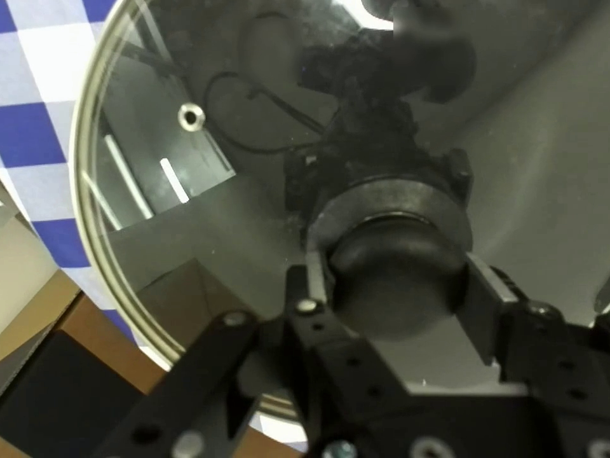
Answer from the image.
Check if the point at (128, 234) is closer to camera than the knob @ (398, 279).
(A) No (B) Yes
(A)
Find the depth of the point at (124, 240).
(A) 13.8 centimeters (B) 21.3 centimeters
(B)
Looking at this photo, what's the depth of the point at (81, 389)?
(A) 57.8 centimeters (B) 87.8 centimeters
(A)
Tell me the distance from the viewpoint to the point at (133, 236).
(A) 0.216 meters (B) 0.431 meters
(A)
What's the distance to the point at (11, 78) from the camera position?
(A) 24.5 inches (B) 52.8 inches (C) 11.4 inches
(C)
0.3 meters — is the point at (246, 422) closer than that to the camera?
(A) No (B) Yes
(B)
